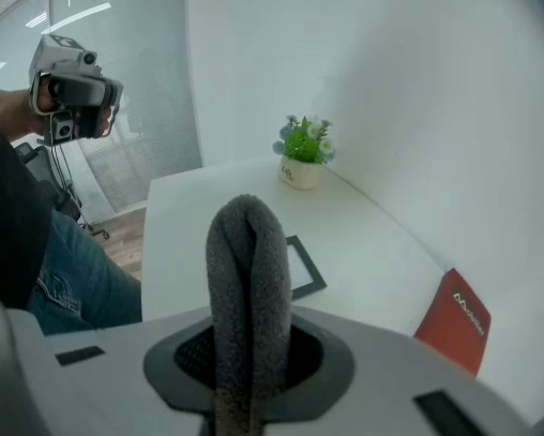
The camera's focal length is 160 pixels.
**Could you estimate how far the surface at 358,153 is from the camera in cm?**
45.3

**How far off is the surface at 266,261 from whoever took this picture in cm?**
6.8

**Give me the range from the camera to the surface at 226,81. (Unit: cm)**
89.0

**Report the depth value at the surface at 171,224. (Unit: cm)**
31.5

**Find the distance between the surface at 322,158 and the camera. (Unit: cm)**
36.7

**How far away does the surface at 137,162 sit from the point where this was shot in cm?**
119.6

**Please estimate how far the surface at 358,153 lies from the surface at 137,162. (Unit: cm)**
174.2

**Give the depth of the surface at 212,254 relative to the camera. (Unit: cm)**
7.0

